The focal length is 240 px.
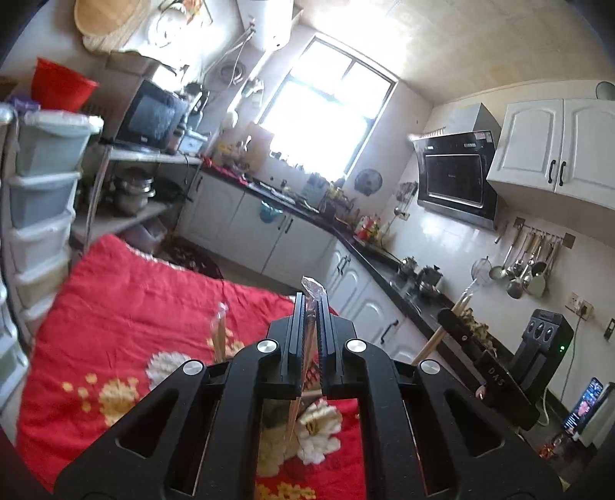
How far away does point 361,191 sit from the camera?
2433 millimetres

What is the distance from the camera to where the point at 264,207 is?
1.770 metres

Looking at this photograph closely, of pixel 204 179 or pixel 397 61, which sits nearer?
pixel 204 179

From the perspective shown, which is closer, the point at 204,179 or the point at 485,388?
the point at 485,388

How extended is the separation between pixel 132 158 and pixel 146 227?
661 mm

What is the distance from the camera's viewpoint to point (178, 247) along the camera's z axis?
1.742m

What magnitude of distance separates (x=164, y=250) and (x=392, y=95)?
2823 millimetres

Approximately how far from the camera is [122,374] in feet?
0.784

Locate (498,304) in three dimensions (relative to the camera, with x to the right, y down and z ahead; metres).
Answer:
(1.006, 0.307, 0.916)

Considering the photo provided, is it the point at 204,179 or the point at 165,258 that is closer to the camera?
the point at 165,258

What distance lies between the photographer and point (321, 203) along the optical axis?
2.399m

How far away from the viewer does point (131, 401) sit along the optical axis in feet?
0.689

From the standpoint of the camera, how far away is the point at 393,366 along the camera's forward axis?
0.067 metres

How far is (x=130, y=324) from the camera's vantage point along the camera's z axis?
1.095 feet

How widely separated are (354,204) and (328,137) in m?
0.774

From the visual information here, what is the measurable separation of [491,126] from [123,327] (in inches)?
81.04

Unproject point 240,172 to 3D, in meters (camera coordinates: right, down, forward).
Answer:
(-0.599, -0.662, 2.015)
